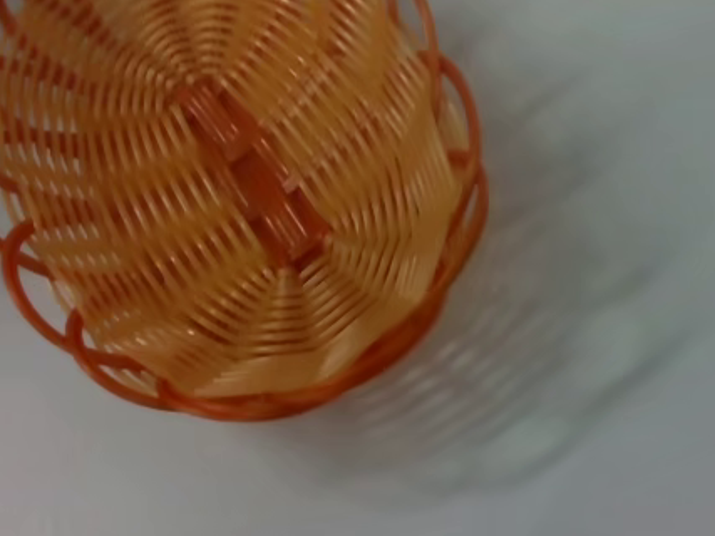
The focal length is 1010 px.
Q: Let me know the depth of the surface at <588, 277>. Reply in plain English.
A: As far as I can tell, the surface at <588, 277> is 243 millimetres from the camera.
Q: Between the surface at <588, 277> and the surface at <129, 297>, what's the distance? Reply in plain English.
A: The segment joining the surface at <588, 277> and the surface at <129, 297> has a length of 113 millimetres.
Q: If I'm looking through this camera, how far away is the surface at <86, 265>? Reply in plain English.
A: The camera is separated from the surface at <86, 265> by 257 millimetres.
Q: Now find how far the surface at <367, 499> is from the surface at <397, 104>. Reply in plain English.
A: The surface at <397, 104> and the surface at <367, 499> are 98 millimetres apart.
